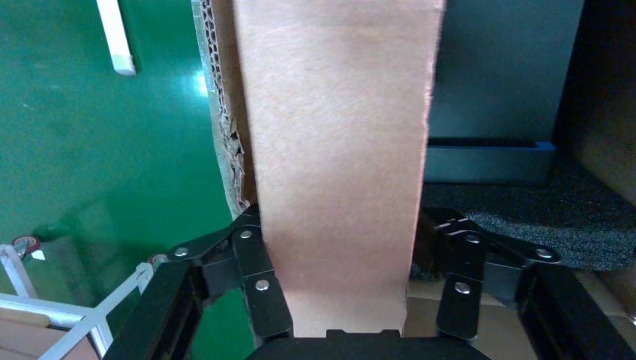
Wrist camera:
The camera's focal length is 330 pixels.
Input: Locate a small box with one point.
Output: column 337, row 165
